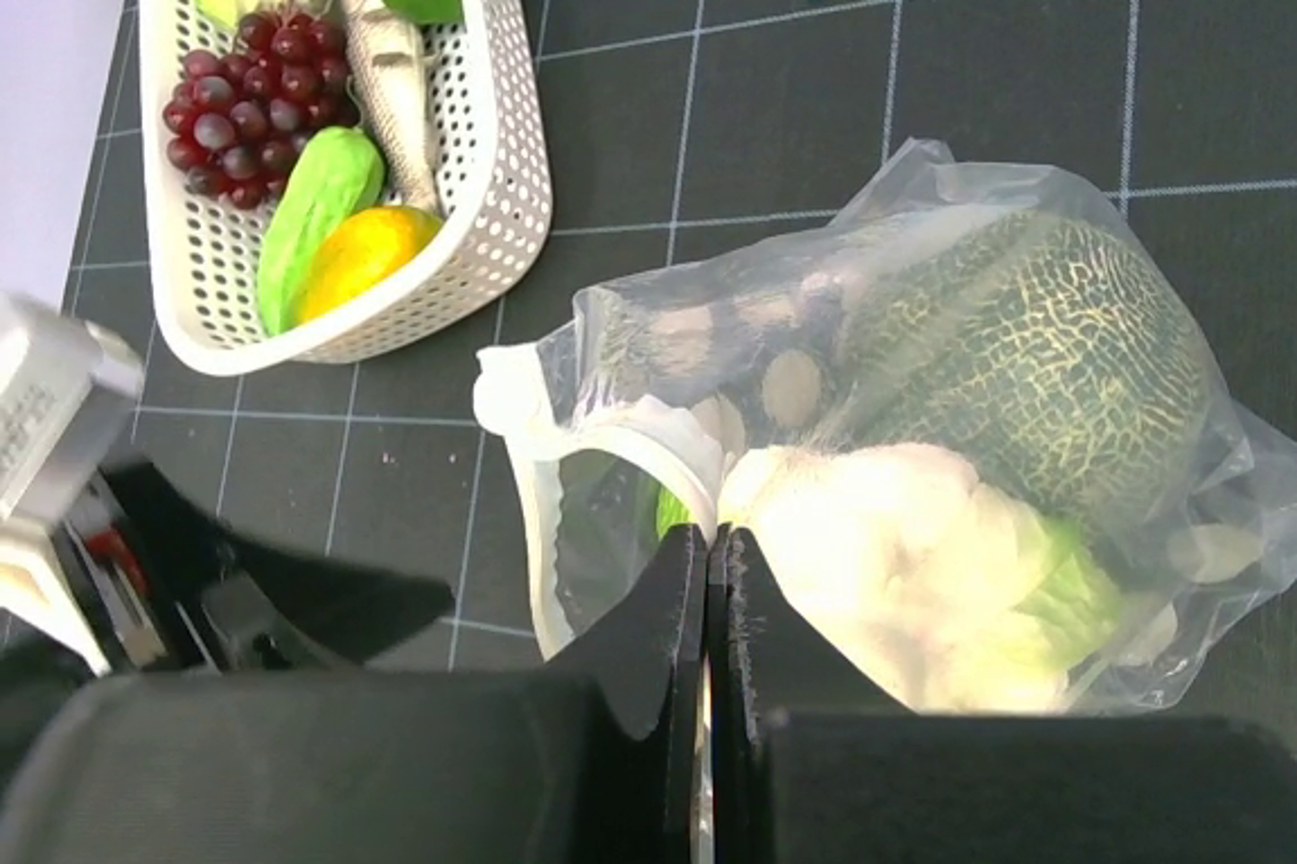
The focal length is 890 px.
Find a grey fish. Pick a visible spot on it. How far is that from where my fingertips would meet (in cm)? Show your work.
Where the fingertips would meet: pixel (708, 549), depth: about 14.9 cm
Grey fish: pixel (384, 43), depth: about 50.2 cm
Forward = object depth - fingertip depth = 50.2 - 14.9 = 35.3 cm
Right of the fingertips: about -19.3 cm
Down from the fingertips: about -24.7 cm
Total distance = sqrt(forward^2 + right^2 + down^2) = sqrt(35.3^2 + (-19.3)^2 + (-24.7)^2) = 47.2 cm
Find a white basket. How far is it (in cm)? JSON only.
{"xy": [492, 179], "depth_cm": 40.0}
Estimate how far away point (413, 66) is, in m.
0.507
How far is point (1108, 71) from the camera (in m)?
0.378
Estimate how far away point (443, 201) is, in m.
0.518
